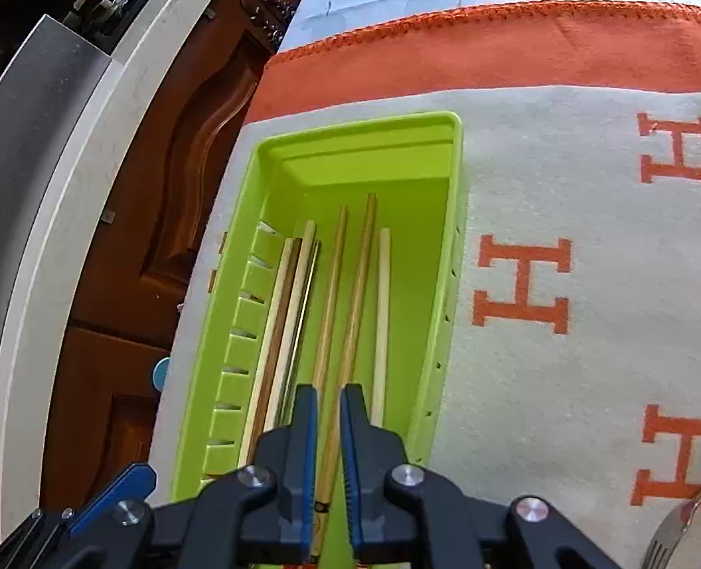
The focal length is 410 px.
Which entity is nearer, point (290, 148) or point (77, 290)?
point (290, 148)

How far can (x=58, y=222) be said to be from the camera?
23.6 centimetres

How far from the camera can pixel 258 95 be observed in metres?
0.314

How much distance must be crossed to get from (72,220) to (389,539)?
295 mm

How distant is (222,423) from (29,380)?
0.166 metres

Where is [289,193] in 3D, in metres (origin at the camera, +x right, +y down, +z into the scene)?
(-0.037, -0.055, 0.240)

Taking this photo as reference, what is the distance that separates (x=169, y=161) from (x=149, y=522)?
0.349m

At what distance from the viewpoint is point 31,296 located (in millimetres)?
223

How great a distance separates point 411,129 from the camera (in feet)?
0.595

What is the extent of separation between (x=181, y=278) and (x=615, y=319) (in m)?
0.361

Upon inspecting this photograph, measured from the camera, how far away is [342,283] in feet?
0.721

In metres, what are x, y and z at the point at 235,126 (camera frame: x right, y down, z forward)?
(-0.123, -0.174, 0.408)

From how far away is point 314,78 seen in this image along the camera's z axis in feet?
0.937

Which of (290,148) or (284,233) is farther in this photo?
(284,233)

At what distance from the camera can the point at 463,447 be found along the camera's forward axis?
0.552 ft

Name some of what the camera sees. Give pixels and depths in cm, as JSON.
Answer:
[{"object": "chopsticks", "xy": [358, 290], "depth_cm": 21.0}]

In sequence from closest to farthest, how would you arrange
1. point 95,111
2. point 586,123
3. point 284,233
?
point 586,123
point 284,233
point 95,111

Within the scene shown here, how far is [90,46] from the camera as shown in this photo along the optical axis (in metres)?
0.272
